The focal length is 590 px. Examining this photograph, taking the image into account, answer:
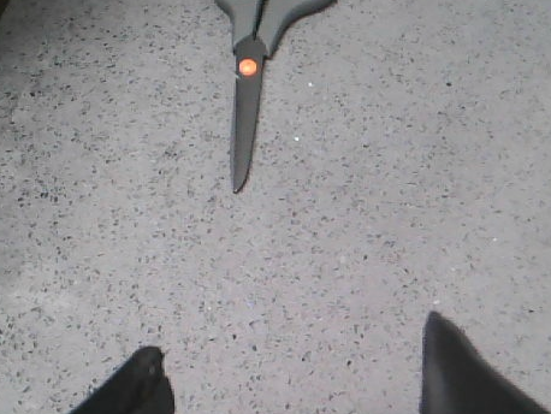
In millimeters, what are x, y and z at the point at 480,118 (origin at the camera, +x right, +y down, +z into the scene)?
(118, -51, 340)

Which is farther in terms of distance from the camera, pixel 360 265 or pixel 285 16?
pixel 285 16

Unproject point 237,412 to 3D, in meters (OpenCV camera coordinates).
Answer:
(-0.016, 0.085, 0.243)

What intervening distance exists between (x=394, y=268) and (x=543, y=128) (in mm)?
134

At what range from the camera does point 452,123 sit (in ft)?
1.105

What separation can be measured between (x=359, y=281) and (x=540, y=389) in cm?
9.2

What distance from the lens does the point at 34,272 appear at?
0.270 meters

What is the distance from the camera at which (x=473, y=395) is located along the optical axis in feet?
0.289

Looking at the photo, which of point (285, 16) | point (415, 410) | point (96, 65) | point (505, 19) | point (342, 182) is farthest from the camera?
point (505, 19)

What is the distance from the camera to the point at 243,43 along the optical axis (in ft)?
1.141

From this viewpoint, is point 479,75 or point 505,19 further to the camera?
point 505,19

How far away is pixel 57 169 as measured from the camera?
299 millimetres

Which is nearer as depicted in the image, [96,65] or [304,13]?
[96,65]

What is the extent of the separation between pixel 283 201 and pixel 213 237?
41mm

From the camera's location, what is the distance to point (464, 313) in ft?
0.900

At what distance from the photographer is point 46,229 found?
0.281m

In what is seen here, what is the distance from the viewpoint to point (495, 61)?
1.202 feet

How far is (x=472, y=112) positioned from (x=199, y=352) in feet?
0.679

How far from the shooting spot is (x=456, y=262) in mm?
288

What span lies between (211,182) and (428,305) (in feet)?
0.403

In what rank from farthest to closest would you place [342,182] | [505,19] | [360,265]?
[505,19] → [342,182] → [360,265]

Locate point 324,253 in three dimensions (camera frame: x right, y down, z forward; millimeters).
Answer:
(24, 22, 285)

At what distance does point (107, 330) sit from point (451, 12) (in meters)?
0.291
